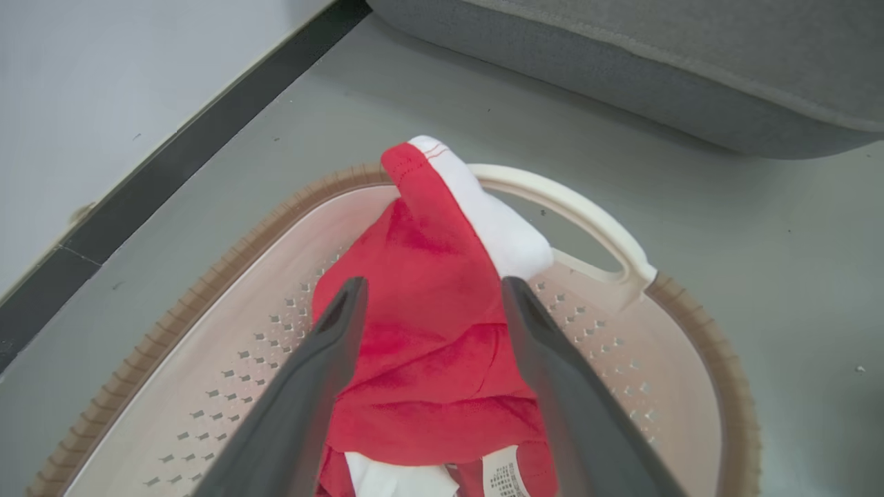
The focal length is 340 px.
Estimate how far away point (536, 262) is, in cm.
13.3
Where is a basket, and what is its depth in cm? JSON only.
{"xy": [139, 447], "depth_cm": 14.6}
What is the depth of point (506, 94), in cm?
41.9
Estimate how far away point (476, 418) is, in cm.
18.3
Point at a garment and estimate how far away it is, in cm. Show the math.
Location: (437, 401)
Edges: (429, 138), (435, 464)
Span in pixels = √((435 - 429)² + (464 - 138)²) = 326 px
True span ≈ 16.3 cm
Distance from the camera = focal length × true span / span in pixels = 340 × 16.3 / 326 = 17.0 cm
